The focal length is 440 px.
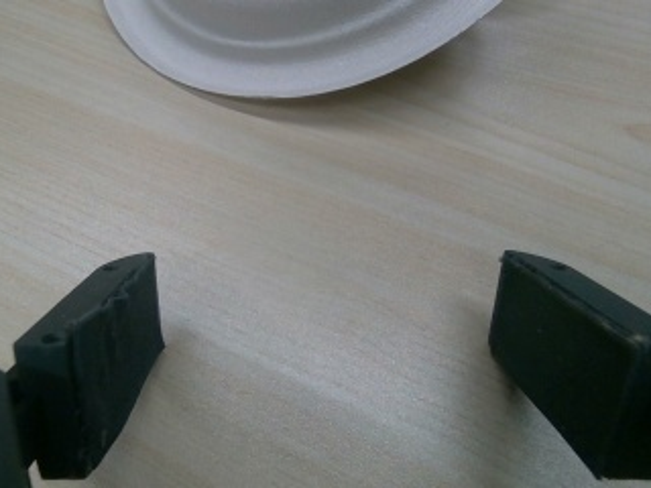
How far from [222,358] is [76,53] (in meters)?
0.127

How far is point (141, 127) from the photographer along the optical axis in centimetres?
13.7

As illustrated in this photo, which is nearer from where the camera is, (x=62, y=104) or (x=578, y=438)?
(x=578, y=438)

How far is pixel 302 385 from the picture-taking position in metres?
0.102

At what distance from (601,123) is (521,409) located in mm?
97

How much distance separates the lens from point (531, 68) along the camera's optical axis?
0.158 meters

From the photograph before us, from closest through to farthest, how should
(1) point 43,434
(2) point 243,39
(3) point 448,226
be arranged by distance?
1. (1) point 43,434
2. (3) point 448,226
3. (2) point 243,39

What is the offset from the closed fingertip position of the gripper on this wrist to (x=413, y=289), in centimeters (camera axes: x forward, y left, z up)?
(0.2, -2.4, -0.5)

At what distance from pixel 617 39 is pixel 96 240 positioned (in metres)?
0.189

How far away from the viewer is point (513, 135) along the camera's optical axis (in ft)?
0.467

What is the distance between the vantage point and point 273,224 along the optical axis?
0.122 meters

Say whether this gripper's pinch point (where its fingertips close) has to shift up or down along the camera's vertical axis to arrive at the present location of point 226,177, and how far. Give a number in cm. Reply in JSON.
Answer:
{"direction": "up", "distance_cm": 2.6}

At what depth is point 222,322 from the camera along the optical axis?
10.7cm

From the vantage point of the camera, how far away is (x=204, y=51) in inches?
6.05

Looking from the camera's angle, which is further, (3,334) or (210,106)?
(210,106)

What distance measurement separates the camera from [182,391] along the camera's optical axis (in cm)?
9.9

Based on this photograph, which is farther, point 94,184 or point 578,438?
point 94,184

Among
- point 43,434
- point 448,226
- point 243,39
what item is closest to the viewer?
point 43,434

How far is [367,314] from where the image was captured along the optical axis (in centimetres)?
11.1

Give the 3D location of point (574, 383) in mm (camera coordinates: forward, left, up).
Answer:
(71, -38, -21)

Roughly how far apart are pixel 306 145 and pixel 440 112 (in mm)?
45

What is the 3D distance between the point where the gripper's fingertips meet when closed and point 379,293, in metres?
0.016

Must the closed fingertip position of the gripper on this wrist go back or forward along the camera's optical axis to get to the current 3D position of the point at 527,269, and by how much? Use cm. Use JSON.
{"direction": "back", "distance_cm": 3.1}

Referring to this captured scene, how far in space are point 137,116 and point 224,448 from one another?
10.4 cm

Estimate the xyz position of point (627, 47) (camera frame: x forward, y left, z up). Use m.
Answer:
(0.165, -0.106, 0.069)

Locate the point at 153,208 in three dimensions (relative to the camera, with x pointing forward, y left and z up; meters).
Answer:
(0.122, 0.049, 0.010)
